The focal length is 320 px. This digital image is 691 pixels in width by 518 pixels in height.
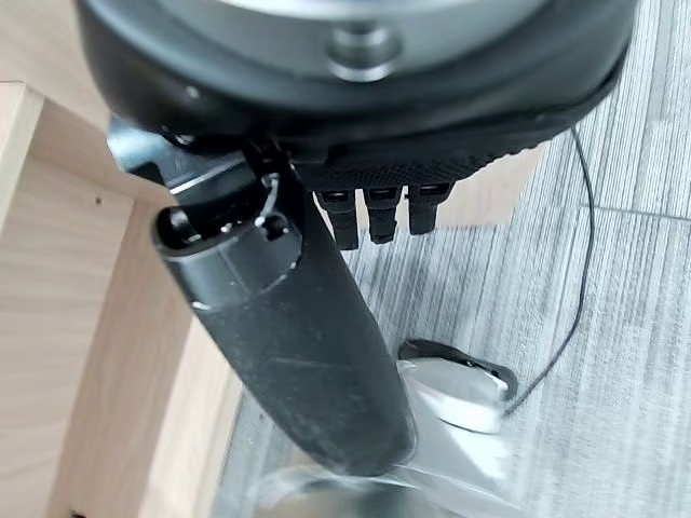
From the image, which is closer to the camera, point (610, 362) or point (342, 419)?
point (342, 419)

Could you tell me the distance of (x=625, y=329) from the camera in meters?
0.50

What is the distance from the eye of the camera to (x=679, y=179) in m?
0.49

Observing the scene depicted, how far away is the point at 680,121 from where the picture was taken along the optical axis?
0.50 m

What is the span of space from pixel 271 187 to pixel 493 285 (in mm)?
565

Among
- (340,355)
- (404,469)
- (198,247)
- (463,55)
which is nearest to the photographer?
(463,55)

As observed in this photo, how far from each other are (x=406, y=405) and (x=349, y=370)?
0.05 meters

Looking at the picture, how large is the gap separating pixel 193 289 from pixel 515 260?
0.58m

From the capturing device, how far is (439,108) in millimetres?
53

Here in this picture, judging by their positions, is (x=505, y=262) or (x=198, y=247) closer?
(x=198, y=247)

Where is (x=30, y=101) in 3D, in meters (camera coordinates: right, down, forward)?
(-0.224, -0.120, 0.230)

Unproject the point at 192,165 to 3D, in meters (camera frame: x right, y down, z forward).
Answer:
(-0.030, -0.021, 0.064)

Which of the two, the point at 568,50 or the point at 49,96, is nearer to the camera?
the point at 568,50

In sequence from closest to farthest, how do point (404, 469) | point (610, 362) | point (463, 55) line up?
point (463, 55) < point (404, 469) < point (610, 362)

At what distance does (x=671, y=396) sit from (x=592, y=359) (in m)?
0.11

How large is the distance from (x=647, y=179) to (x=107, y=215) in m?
0.90

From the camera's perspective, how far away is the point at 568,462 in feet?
1.63

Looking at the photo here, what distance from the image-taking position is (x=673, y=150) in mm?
500

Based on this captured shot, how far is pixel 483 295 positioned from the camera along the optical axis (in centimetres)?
56.4

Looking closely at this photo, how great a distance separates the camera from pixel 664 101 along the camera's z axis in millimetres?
511

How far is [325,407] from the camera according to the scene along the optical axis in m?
0.10

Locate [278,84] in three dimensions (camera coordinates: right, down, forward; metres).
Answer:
(-0.010, -0.027, 0.047)

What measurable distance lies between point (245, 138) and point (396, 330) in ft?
1.88
